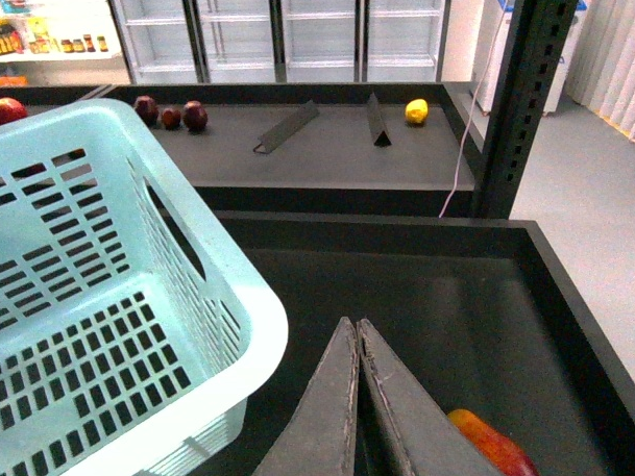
In this image, the surface at column 507, row 72 is behind the surface at column 189, row 295 by roughly 30.2 centimetres.
The surface at column 546, row 329 lies at roughly 61.2 centimetres from the camera.
Seen from the camera, the surface at column 396, row 324 lies at a depth of 63.5 centimetres.
Comparing how far the surface at column 480, row 401 and the surface at column 444, row 100 are from the camera, the nearer is the surface at column 480, row 401.
